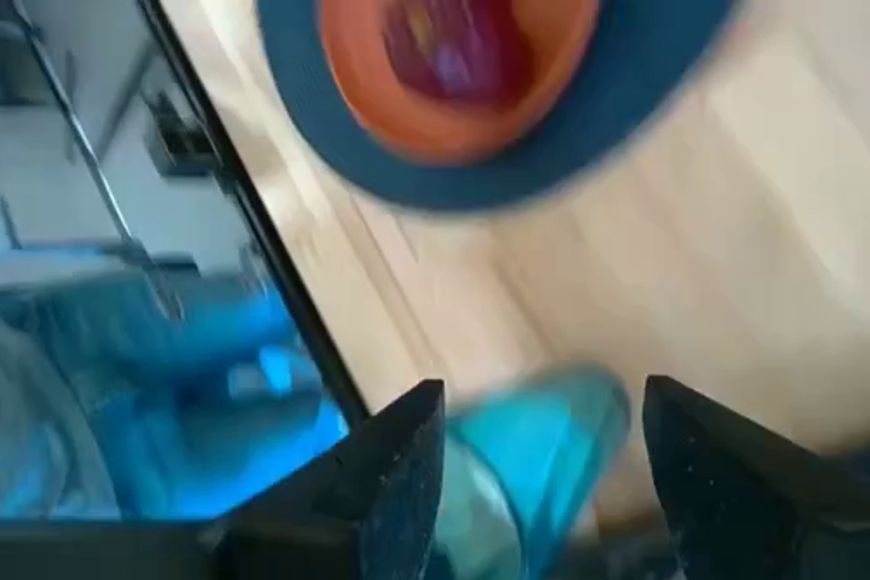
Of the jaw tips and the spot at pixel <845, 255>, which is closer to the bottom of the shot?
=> The jaw tips.
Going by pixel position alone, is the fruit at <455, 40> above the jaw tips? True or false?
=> True.
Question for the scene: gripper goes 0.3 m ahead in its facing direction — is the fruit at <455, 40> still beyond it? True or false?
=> False.
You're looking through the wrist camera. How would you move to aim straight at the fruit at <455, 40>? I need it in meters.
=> Left 0.026 m, then up 0.082 m.
